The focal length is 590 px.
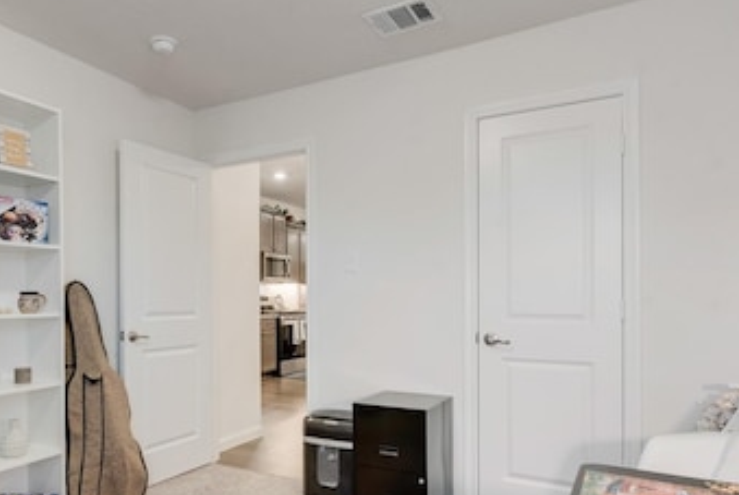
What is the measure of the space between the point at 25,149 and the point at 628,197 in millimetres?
2811

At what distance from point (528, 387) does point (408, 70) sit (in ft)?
5.90

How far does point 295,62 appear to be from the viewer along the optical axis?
11.1 feet

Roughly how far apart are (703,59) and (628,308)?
1.10 meters

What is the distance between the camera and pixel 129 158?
10.7 feet

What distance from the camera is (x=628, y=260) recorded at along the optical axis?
2.95 m

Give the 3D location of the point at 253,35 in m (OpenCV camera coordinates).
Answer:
(-0.61, -1.06, 3.01)

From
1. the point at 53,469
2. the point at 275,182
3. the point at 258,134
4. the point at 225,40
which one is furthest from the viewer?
the point at 275,182

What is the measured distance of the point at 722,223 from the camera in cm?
283

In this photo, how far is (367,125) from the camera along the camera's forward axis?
354 cm

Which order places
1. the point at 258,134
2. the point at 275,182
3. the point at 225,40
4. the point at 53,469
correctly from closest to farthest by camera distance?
the point at 53,469 < the point at 225,40 < the point at 258,134 < the point at 275,182

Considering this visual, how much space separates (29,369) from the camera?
2.56 metres

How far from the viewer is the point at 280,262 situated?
831 centimetres

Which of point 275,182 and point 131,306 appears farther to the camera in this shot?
point 275,182

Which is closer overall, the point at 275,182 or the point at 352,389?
the point at 352,389

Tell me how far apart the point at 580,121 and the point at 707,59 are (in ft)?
1.66

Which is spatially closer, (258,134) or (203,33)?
(203,33)

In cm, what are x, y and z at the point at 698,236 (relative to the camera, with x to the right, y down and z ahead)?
(135, -3, 286)

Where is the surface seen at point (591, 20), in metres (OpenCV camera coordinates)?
(0.98, -1.04, 3.10)

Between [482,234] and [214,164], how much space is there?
1.85 meters

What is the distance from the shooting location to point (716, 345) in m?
2.80

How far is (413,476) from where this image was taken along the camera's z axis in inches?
108

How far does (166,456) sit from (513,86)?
2.81m
